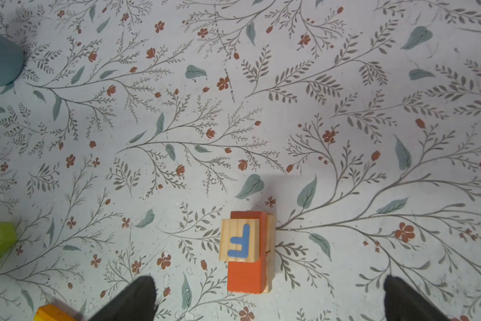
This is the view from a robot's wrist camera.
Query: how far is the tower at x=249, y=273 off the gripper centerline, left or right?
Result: left by 0.6in
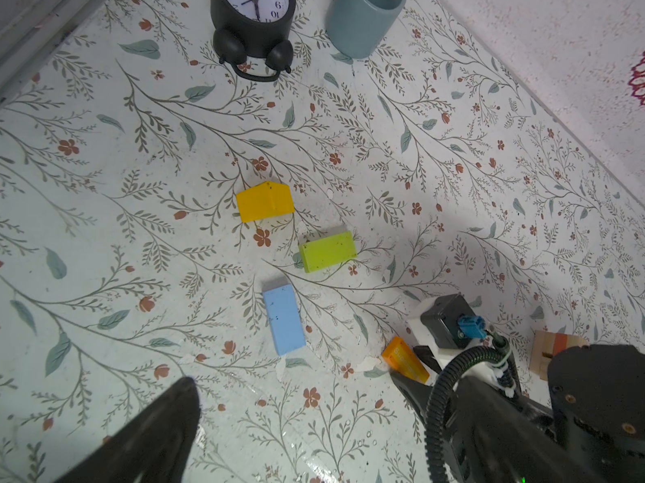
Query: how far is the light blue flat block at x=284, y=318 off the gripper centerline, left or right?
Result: left by 1.8in
